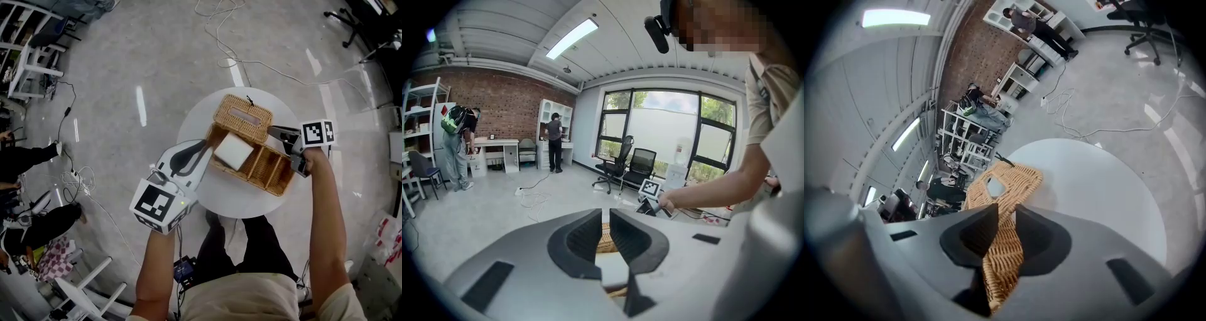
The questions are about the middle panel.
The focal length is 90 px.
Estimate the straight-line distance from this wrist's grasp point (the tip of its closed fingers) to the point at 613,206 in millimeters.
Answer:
1539

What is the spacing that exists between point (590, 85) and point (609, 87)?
2.262 ft

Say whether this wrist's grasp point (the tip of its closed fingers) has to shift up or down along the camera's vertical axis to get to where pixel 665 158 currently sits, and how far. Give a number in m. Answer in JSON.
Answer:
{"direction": "up", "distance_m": 0.121}

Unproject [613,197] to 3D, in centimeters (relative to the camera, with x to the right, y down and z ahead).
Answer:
(16.8, 69.7, 175.5)

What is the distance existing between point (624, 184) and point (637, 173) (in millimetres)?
554

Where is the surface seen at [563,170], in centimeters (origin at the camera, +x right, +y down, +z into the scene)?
(-117.0, 26.2, 258.2)

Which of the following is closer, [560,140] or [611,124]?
[560,140]

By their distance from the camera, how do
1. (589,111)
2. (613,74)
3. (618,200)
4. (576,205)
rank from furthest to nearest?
(589,111) → (613,74) → (618,200) → (576,205)

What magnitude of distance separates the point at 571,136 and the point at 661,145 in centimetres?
298.9

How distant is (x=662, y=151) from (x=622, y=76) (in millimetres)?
2195

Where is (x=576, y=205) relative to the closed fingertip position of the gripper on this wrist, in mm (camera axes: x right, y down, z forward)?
(-443, 628, 1236)

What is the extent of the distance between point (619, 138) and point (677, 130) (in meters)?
1.517

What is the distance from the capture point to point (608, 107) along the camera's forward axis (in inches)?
110.29

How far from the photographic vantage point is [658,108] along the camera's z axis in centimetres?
198.0

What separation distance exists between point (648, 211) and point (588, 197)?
1495mm

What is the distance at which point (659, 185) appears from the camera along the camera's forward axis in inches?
11.77

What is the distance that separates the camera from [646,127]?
222.0cm

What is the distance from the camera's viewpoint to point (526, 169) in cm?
210.3

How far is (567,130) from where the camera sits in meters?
3.010

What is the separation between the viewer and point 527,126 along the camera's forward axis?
2178 mm

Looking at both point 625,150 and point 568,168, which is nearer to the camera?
point 625,150

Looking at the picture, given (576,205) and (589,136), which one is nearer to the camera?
(576,205)

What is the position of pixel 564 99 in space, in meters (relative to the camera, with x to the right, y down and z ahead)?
(-1.392, -2.122, 2.802)

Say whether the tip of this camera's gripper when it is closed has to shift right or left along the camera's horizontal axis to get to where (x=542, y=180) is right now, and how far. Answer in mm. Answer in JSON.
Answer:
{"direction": "left", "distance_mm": 1323}

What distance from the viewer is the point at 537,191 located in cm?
140.6

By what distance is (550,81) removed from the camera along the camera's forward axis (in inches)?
82.21

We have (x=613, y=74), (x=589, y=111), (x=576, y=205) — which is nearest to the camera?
(x=576, y=205)
